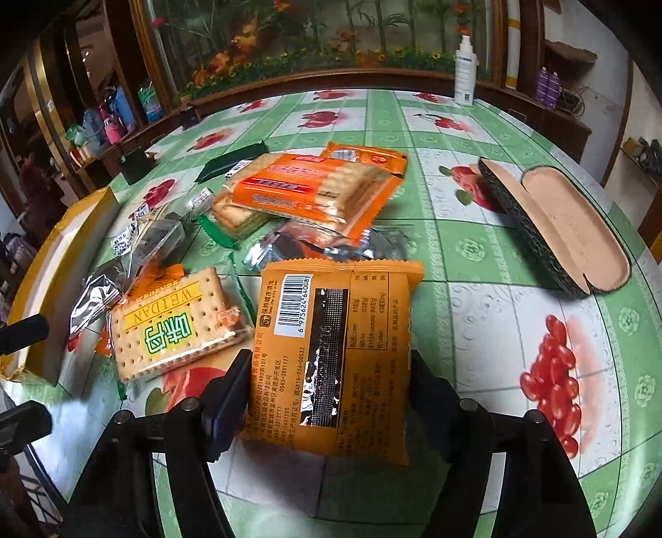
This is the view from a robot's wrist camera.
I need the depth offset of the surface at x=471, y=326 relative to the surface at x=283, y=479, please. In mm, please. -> 33 mm
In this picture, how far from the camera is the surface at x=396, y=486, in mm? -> 87 mm
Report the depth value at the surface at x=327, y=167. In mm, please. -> 161 mm
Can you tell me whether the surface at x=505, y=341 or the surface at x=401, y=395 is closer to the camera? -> the surface at x=401, y=395
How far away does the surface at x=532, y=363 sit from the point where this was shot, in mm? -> 107 mm
